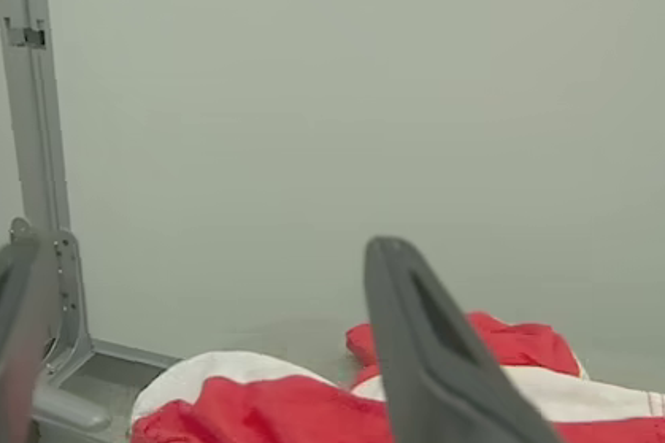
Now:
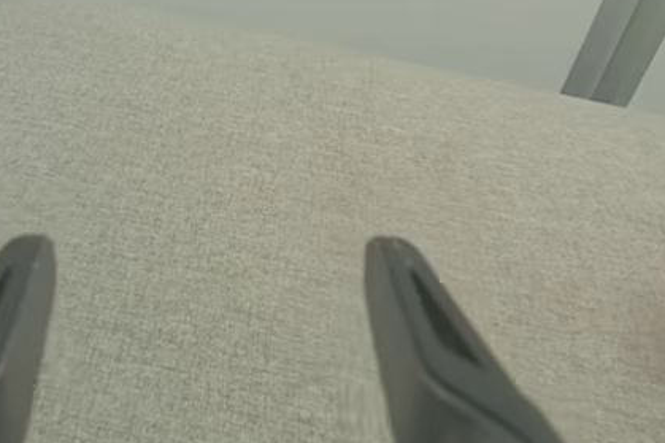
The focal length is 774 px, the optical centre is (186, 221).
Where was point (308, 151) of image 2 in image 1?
out of view
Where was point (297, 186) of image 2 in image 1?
out of view
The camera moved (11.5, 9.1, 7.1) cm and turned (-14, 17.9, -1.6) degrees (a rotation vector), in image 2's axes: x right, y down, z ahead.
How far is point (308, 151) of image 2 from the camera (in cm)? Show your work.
Same point in image 1: out of view, so can't triangulate
Depth ≈ 32.3 cm
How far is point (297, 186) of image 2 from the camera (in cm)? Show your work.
Same point in image 1: out of view, so can't triangulate
Depth ≈ 30.0 cm
